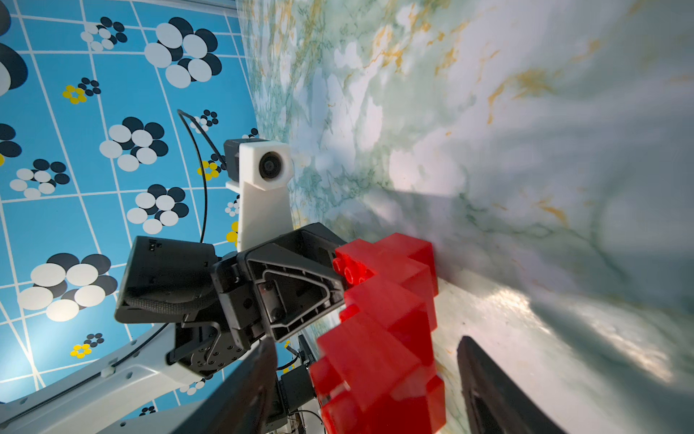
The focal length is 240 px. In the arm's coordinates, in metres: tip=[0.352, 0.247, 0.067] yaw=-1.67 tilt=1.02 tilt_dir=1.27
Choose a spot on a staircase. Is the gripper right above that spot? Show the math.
Staircase: at (387, 338)
Where the gripper would land: (362, 351)
Error right in the image ~ 0.007 m
Error up in the image ~ 0.009 m
Image right, in the arm's axes = (cos(yaw), sin(yaw)) = (cos(-1.67), sin(-1.67)) = (-0.099, -0.995)
Image up, in the arm's axes = (-sin(yaw), cos(yaw)) = (0.995, -0.099)
Move = error right * image right + error up * image up = 0.007 * (-0.099, -0.995) + 0.009 * (0.995, -0.099) = (0.008, -0.008) m
Goal = tip + move = (0.352, 0.247) + (0.008, -0.008) = (0.360, 0.239) m
Length of the move = sqrt(0.008**2 + (-0.008)**2) = 0.011 m
Lined up (within 0.02 m)? 0.011 < 0.02, so yes
